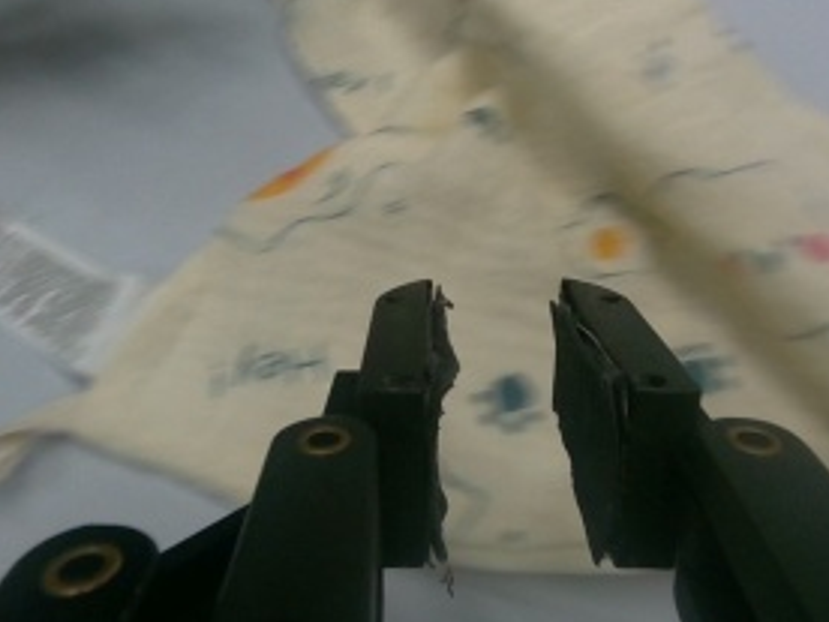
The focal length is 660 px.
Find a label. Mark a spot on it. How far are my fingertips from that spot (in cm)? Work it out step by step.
Where the fingertips would meet: at (492, 335), depth: about 11.2 cm
Label: at (31, 286), depth: about 20.0 cm
Forward = object depth - fingertip depth = 20.0 - 11.2 = 8.8 cm
Right of the fingertips: about -13.5 cm
Down from the fingertips: about -1.0 cm
Straight-line distance = sqrt(forward^2 + right^2 + down^2) = sqrt(8.8^2 + (-13.5)^2 + (-1.0)^2) = 16.1 cm
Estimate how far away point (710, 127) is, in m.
0.20
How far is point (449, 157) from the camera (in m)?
0.21
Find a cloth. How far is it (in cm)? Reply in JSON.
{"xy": [644, 193], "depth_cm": 18.8}
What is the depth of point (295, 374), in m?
0.17
